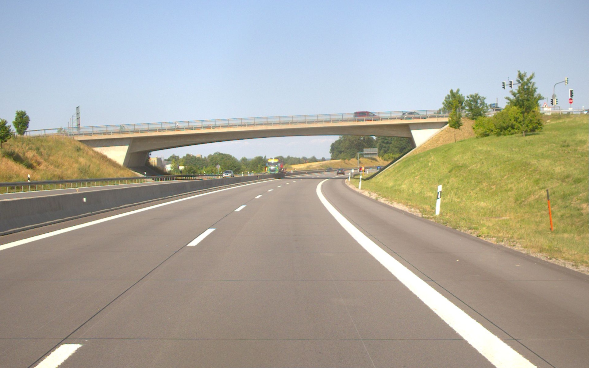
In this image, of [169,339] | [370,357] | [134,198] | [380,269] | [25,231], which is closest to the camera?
[370,357]

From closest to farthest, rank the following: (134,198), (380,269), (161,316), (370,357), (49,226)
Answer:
(370,357) < (161,316) < (380,269) < (49,226) < (134,198)

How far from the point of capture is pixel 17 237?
74.8 feet

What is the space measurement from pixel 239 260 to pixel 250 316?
21.8 ft

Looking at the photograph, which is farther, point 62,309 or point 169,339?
point 62,309

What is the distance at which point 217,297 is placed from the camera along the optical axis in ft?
40.8

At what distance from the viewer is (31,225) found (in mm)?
25820

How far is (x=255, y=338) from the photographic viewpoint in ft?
30.6

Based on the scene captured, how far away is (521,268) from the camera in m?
16.2

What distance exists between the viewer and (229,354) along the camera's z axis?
8722 millimetres

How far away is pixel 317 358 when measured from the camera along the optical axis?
8.42 metres

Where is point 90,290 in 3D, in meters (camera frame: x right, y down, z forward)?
(-2.48, 1.35, 12.90)

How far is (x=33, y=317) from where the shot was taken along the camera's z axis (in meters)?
10.6

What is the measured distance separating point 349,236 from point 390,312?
12.3 metres

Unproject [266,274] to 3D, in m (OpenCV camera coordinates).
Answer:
(-0.37, 1.33, 14.91)

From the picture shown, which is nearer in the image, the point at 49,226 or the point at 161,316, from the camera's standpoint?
the point at 161,316

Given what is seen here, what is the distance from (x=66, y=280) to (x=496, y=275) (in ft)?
19.8

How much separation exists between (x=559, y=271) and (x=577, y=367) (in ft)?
25.7

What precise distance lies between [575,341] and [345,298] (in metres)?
3.69

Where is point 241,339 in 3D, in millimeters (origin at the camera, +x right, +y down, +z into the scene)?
(-457, 1422, 9477)

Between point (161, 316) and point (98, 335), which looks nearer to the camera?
point (98, 335)

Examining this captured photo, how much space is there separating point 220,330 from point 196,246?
9.97m

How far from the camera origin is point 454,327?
10.1 metres
